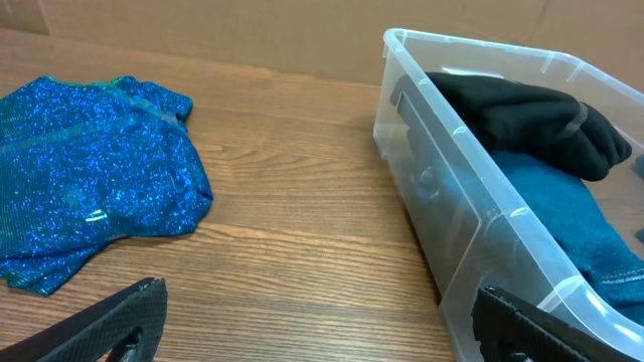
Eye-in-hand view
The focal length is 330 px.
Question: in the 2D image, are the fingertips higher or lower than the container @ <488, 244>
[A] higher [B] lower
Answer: B

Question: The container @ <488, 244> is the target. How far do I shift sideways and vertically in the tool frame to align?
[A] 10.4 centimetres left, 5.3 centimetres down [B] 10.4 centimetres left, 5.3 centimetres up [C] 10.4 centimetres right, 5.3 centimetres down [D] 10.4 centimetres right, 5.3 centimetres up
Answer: C

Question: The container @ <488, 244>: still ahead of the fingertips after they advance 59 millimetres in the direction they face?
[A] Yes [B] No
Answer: A

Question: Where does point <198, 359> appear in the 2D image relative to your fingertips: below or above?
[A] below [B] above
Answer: A

